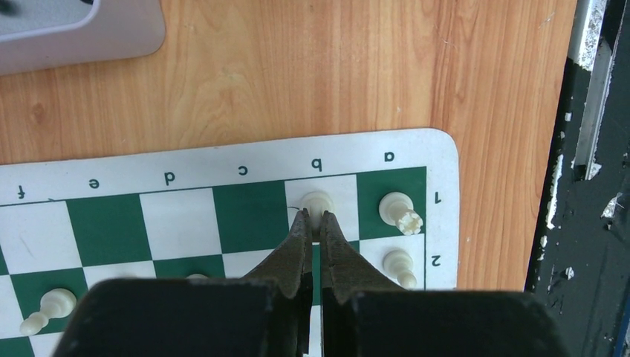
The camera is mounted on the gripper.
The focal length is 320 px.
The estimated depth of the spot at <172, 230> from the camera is 16.8 cm.
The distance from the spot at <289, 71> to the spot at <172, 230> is 10.1 cm.
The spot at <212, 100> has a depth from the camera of 15.6 cm.
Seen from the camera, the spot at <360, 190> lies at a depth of 16.9 cm.
